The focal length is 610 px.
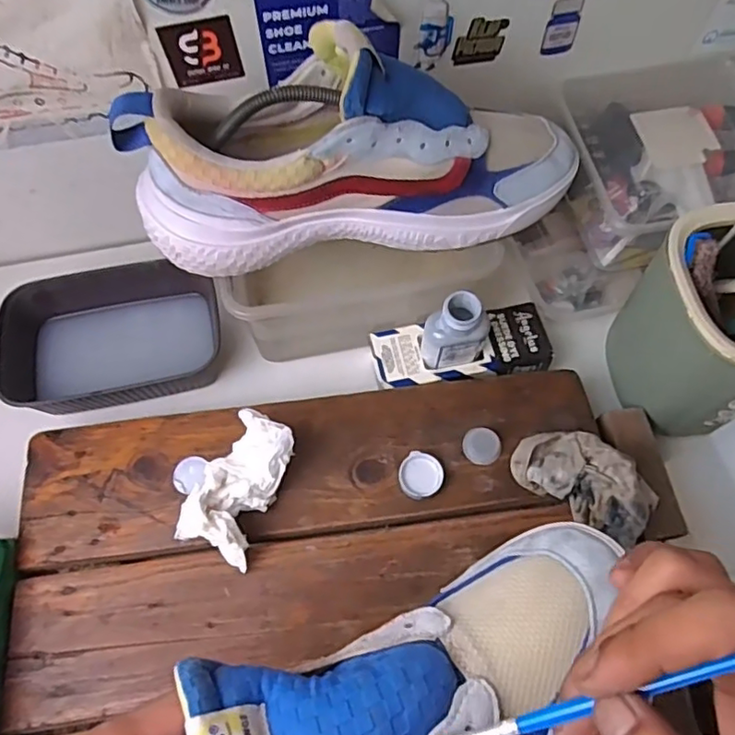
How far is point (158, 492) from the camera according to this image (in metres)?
0.43

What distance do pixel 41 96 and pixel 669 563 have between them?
47.5cm

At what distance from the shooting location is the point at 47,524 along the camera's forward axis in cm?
42.3

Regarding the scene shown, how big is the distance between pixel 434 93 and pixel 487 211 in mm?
87

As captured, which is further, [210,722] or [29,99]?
[29,99]

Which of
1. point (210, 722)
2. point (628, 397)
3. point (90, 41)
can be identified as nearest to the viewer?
point (210, 722)

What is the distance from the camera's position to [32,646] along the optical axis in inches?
15.35

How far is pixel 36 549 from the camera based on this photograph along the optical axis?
0.42 meters

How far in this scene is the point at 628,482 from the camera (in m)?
0.39

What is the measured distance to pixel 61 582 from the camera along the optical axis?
0.41 meters

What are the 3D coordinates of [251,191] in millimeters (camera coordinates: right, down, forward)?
(-71, -108, 372)

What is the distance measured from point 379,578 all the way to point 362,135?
0.924ft

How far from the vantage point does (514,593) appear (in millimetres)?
261

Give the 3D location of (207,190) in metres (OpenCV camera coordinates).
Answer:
(-0.097, -0.108, 0.369)

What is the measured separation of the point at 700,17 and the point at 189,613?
59.2cm

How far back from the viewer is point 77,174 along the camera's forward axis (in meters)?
0.50

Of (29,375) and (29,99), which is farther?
(29,375)

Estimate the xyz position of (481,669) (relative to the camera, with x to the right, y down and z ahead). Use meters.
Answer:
(0.046, 0.120, 0.242)

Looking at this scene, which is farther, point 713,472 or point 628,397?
point 628,397

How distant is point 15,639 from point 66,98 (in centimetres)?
36.8

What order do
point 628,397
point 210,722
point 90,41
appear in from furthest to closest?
point 628,397 → point 90,41 → point 210,722

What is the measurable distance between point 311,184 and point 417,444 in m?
0.20

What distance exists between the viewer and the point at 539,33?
464 millimetres
